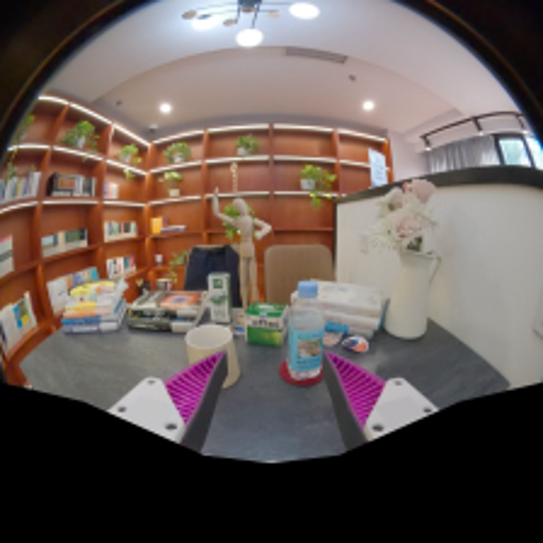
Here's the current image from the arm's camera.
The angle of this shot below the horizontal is 14°.
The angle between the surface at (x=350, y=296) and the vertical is 87°.
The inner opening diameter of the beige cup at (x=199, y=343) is 73 millimetres.
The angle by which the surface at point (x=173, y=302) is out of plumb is 88°.
